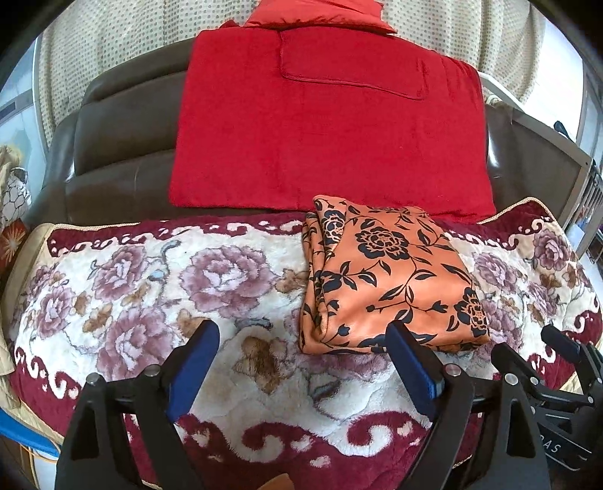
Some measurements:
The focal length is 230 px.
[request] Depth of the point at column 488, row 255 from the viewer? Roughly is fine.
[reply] 40 centimeters
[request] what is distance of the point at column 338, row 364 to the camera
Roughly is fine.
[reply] 23 centimeters
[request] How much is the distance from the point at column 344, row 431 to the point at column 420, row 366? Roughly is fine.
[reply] 15 centimeters
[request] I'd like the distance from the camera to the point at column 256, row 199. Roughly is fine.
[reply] 49 centimeters
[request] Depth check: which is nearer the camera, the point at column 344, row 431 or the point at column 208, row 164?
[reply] the point at column 344, row 431
